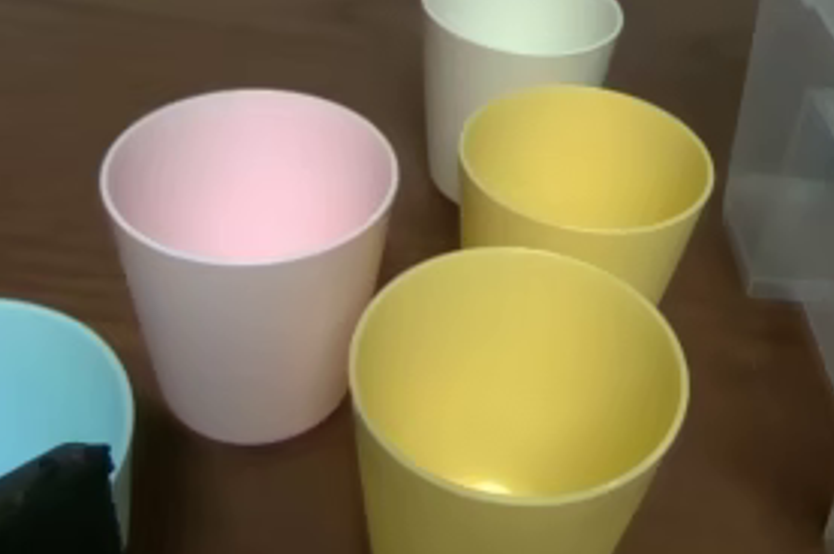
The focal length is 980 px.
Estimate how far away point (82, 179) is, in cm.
36.9
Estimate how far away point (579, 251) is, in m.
0.263
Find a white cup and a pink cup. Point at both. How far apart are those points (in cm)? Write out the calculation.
White cup: at (522, 19), depth ≈ 39.0 cm
Pink cup: at (248, 182), depth ≈ 29.5 cm
Gap across the image ≈ 9.9 cm
Depth gap = 39.0 - 29.5 = 9.5 cm
Distance = √(gap across the image² + depth gap²) = √(9.9² + 9.5²) = 13.7 cm
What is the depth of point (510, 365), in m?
0.260
